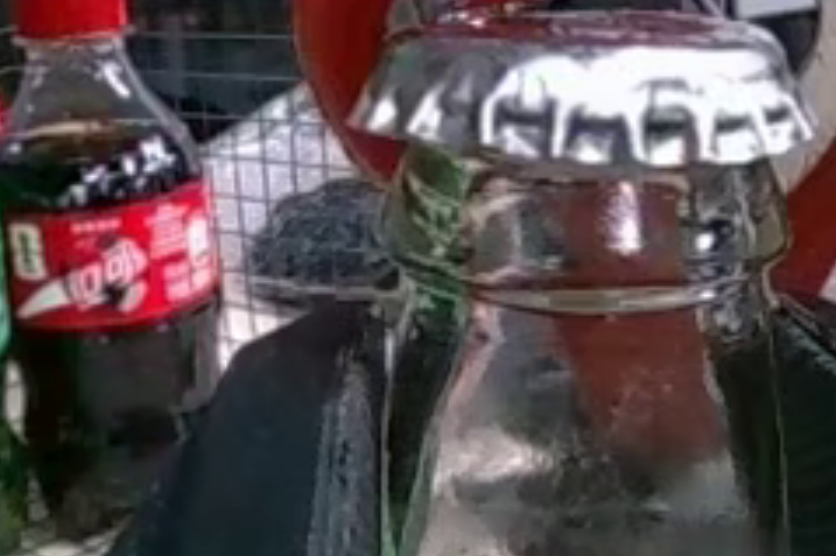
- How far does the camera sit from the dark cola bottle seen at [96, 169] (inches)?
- It's about 14.6 in away.
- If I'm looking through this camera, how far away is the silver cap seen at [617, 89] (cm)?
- Its depth is about 8.2 cm.
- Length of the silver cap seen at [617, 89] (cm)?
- Around 2.7 cm, longest side.
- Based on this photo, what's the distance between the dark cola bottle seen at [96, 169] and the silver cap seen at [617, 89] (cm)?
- I get 30.9 cm.
